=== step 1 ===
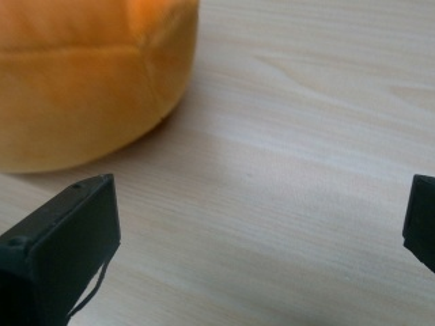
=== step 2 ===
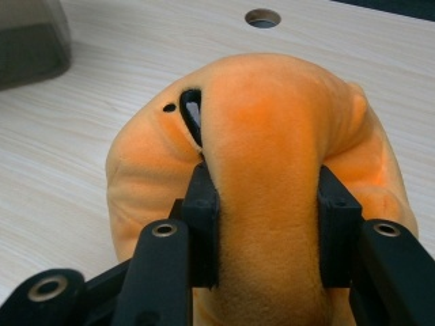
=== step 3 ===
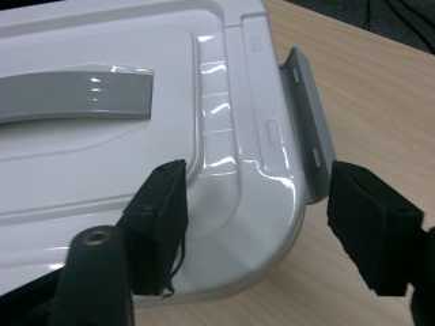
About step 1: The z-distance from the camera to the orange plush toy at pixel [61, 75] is 0.104 metres.
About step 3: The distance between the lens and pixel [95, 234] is 0.064 metres.
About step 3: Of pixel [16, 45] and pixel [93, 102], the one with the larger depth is pixel [16, 45].
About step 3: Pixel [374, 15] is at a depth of 1.200 metres.
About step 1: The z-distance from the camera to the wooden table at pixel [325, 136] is 0.165 metres.
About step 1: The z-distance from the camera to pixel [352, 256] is 0.132 metres.
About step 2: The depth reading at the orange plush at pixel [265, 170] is 0.083 metres.
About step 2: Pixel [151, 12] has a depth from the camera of 0.410 metres.
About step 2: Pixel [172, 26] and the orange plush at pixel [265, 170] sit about 0.365 metres from each other.
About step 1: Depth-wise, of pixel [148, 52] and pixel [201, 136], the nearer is pixel [148, 52].
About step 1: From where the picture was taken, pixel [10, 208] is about 0.161 metres away.
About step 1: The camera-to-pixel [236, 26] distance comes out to 0.220 metres.
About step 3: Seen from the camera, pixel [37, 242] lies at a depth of 0.103 metres.
